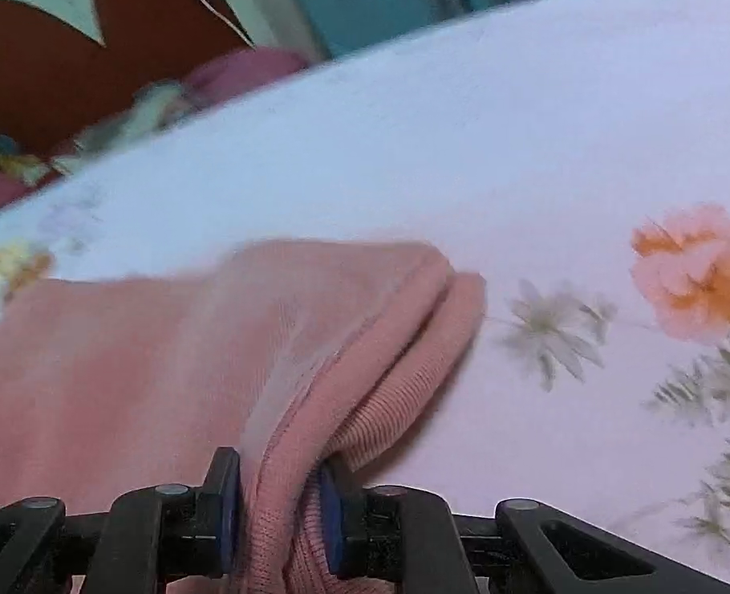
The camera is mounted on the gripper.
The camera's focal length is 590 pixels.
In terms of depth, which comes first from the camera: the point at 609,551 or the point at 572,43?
point at 609,551
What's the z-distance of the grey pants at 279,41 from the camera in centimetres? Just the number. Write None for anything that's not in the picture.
None
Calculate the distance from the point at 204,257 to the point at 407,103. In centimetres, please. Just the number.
14.8
